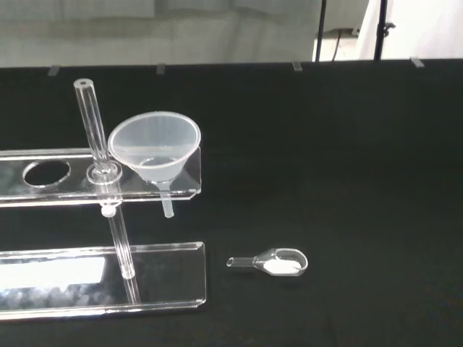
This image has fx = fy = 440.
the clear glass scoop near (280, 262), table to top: 0.019 m.
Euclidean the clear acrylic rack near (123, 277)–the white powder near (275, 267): 0.196 m.
